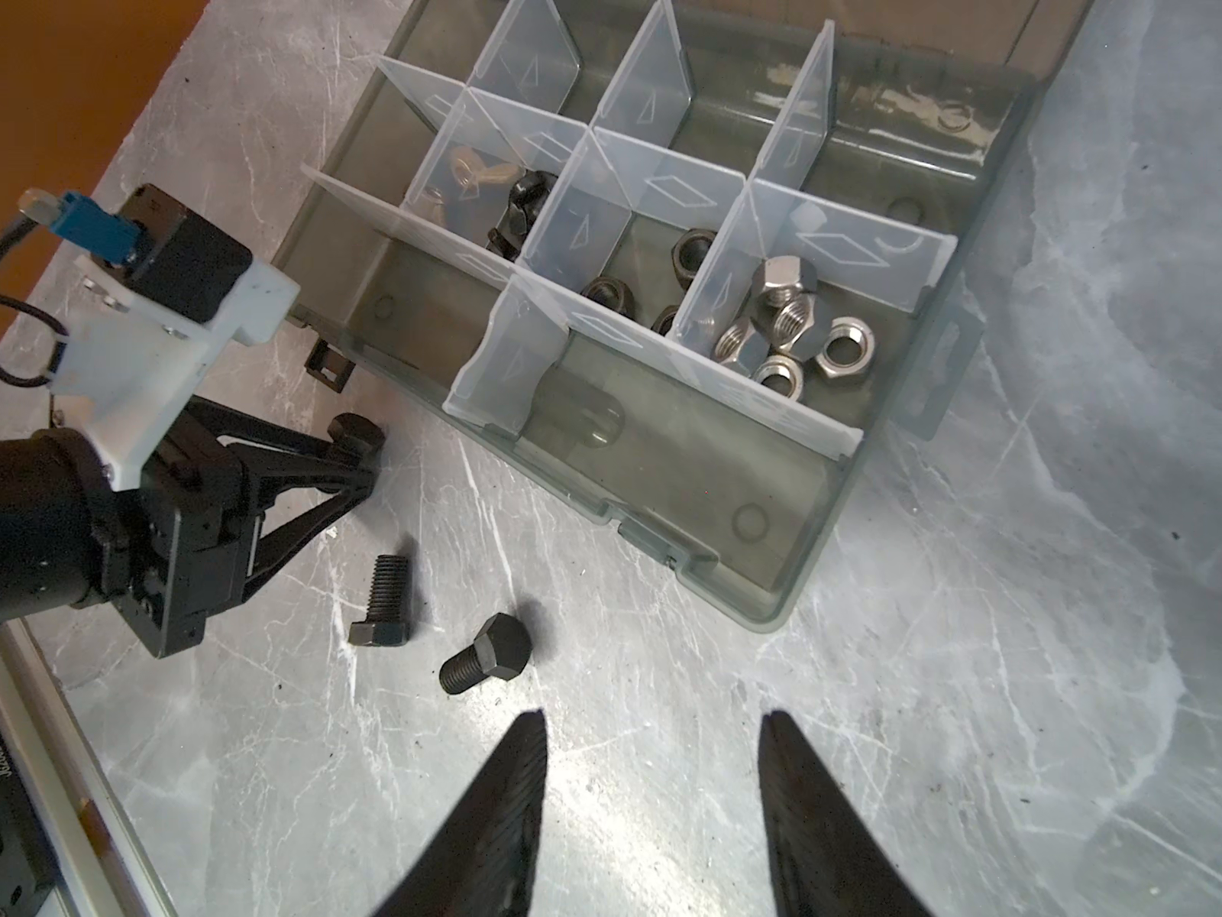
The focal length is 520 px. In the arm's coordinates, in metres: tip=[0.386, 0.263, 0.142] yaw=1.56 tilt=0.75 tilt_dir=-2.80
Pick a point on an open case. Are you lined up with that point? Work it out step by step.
Open case: at (809, 554)
Where the gripper would land if it went straight down: (738, 644)
Gap right in the picture ≈ 0.032 m
Gap up in the picture ≈ 0.032 m
Picture right, in the arm's axes = (cos(yaw), sin(yaw)) = (cos(1.56), sin(1.56)) = (0.011, 1.000)
Picture up, in the arm's axes = (-sin(yaw), cos(yaw)) = (-1.000, 0.011)
Move = gap right × picture right + gap up × picture up = 0.032 × (0.011, 1.000) + 0.032 × (-1.000, 0.011) = (-0.032, 0.032) m
New position = tip + move = (0.386, 0.263) + (-0.032, 0.032) = (0.354, 0.295) m
Length of the move = √((-0.032)² + 0.032²) = 0.045 m
Lined up (within 0.02 m)? 0.045 ≥ 0.02, so no
